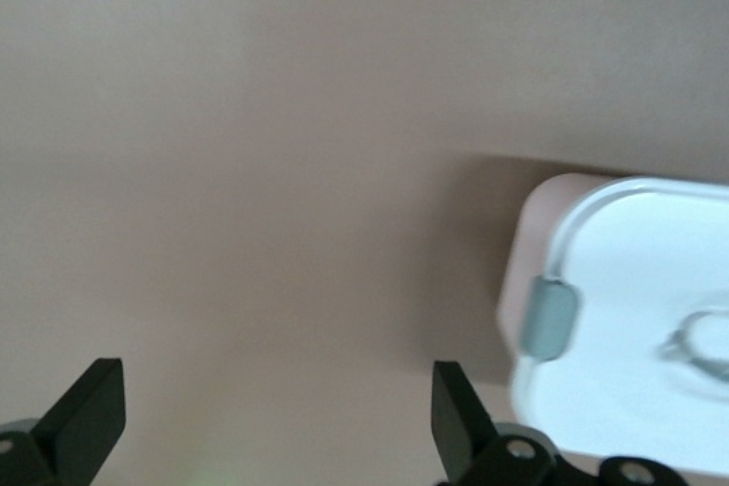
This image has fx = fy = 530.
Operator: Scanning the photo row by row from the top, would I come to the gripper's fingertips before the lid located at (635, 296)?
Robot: No.
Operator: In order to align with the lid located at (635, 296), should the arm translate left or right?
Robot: In the photo, the lid located at (635, 296) is found to the right of the gripper.
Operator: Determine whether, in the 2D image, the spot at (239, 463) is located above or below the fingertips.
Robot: The spot at (239, 463) appears below the fingertips in the 2D image.
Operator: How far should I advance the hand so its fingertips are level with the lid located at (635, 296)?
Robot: Looking down the gripper's axis, the fingertips are behind the lid located at (635, 296) by 0.229 m.
